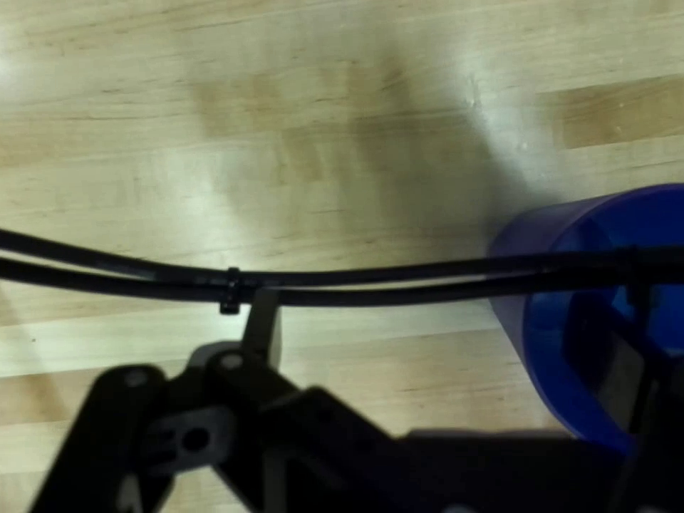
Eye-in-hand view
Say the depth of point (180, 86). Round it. From the lens, point (180, 86) is about 25 cm away.
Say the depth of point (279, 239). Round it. From the lens, point (279, 239) is about 25 cm away.
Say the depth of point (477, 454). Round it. From the lens, point (477, 454) is about 9 cm away.
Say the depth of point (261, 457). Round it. From the lens, point (261, 457) is about 10 cm away.
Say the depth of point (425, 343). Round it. From the lens, point (425, 343) is about 25 cm away.
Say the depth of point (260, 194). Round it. From the lens, point (260, 194) is about 25 cm away.
